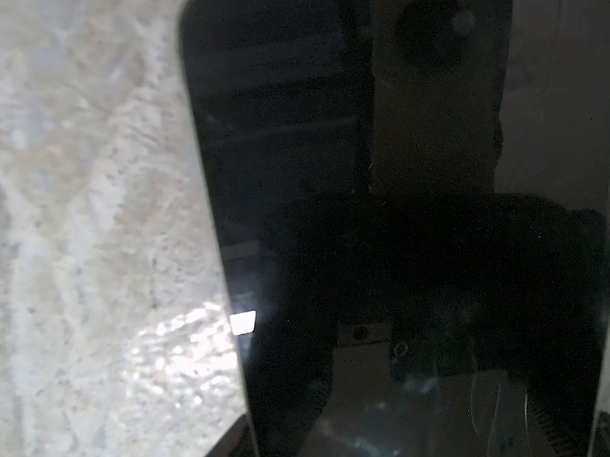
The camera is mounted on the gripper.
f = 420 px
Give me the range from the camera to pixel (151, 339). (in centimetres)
10.3 cm
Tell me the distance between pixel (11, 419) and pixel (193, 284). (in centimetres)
5.7 cm
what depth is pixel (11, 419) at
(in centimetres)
12.0 cm
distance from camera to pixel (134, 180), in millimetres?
90 mm
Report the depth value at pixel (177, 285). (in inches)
3.8 in
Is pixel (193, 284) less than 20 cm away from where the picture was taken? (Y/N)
Y
